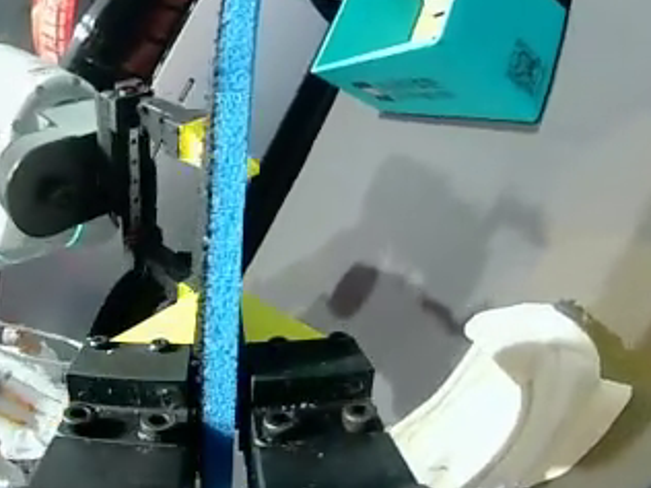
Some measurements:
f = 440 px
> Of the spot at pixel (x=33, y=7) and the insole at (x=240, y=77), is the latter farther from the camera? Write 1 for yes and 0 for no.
0
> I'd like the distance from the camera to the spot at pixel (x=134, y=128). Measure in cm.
24.2 centimetres
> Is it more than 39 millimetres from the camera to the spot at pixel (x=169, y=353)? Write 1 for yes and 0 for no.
1
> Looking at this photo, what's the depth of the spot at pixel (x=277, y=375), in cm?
8.4 centimetres
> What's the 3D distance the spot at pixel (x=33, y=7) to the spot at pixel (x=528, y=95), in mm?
6110 millimetres
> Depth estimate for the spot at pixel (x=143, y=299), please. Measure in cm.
267.9 centimetres
